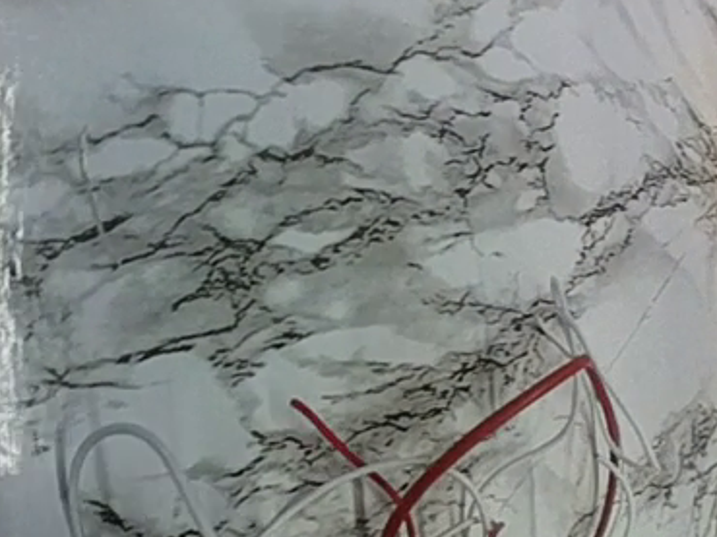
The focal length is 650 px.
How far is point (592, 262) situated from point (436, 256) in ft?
0.250

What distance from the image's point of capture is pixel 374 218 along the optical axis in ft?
0.558

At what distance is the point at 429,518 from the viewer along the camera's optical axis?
169 mm

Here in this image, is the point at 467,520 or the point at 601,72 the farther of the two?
the point at 601,72

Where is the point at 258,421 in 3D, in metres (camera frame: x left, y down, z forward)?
(0.022, 0.035, 0.144)

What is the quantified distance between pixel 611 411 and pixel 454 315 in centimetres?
8.4

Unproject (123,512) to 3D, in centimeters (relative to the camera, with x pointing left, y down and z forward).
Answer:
(4.8, 5.1, 12.4)

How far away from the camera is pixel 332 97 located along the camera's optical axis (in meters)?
0.166

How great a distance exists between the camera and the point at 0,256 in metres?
0.115

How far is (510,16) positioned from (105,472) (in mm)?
192

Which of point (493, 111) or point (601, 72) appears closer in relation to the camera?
point (493, 111)

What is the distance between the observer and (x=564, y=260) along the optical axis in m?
0.215

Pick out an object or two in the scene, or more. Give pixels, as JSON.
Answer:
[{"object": "cables", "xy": [473, 516]}]

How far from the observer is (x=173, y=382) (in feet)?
0.439

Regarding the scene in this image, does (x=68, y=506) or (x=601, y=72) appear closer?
(x=68, y=506)

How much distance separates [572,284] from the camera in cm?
21.7

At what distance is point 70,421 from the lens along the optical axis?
12.0 cm
